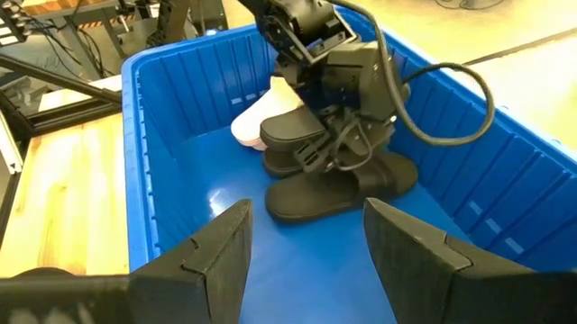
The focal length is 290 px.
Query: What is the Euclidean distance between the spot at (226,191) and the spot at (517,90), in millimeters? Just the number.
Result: 2530
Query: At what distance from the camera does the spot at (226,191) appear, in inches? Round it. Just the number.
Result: 22
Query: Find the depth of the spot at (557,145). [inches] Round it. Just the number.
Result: 12
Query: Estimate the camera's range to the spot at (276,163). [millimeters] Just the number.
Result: 536
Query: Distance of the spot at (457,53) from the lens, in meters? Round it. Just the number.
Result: 2.58
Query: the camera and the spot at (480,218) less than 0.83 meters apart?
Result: yes
